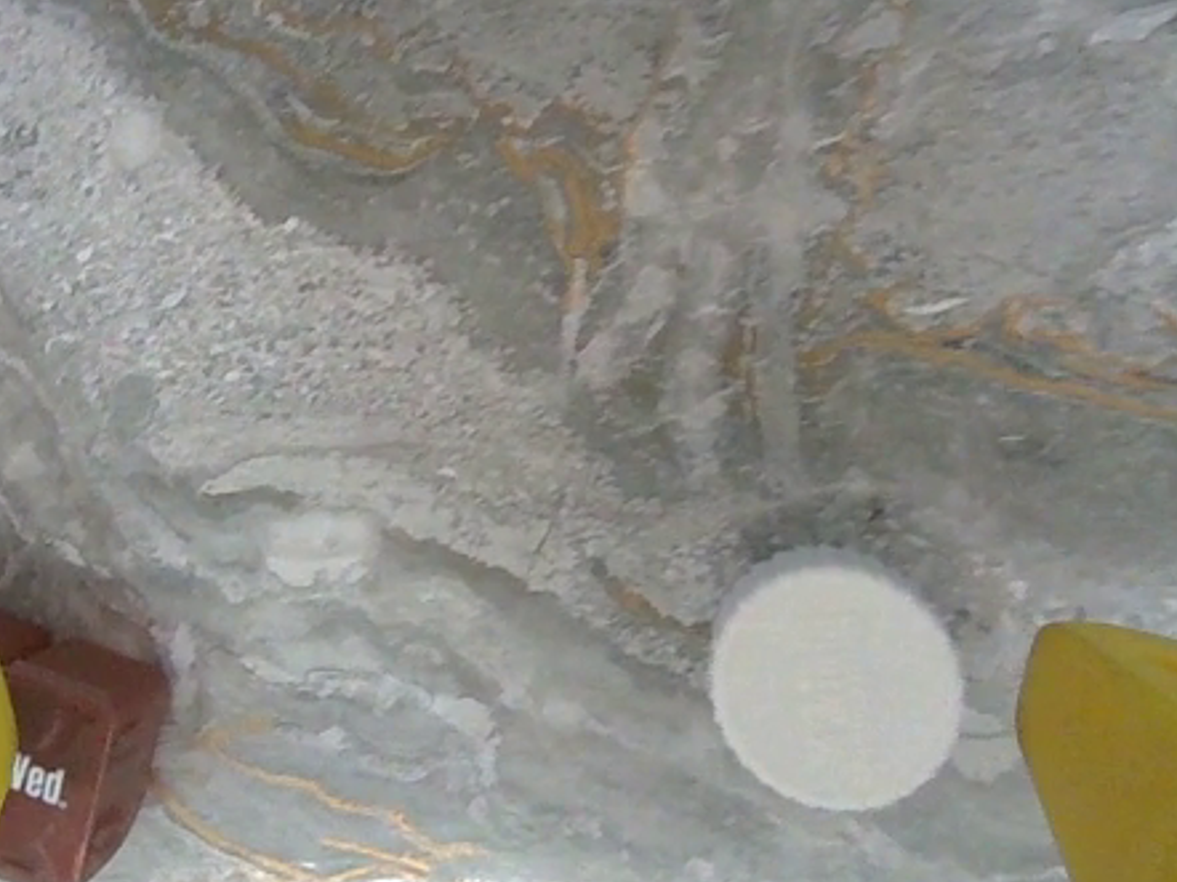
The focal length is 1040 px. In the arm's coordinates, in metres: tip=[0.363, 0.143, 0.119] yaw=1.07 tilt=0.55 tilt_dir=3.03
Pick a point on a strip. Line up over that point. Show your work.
Strip: pixel (89, 712)
Going straight down, the gripper lands at: (639, 513)
Offset right in the image ≈ -0.100 m
Offset up in the image ≈ -0.036 m
Image right, in the arm's axes = (cos(yaw), sin(yaw)) = (cos(1.07), sin(1.07)) = (0.480, 0.877)
Image up, in the arm's axes = (-sin(yaw), cos(yaw)) = (-0.877, 0.480)
Move = offset right × image right + offset up × image up = -0.100 × (0.480, 0.877) + (-0.036) × (-0.877, 0.480) = (-0.016, -0.105) m
Target = tip + move = (0.363, 0.143) + (-0.016, -0.105) = (0.347, 0.038) m
Distance to move = √((-0.016)² + (-0.105)²) = 0.106 m
Lined up already (within 0.02 m)? 0.106 ≥ 0.02, so no
